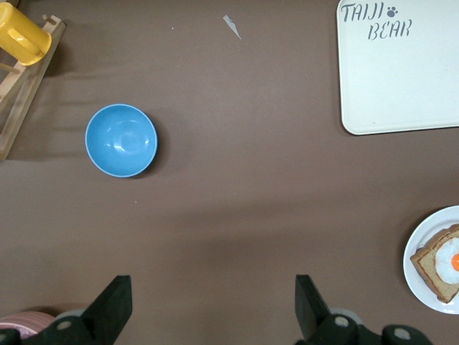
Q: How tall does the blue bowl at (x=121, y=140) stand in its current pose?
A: ~1.9 inches.
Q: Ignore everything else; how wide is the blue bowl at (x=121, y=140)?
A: ~5.1 inches.
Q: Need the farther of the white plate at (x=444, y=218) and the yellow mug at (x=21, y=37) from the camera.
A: The white plate.
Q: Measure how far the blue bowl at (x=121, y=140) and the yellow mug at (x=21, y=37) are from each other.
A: ~8.7 inches.
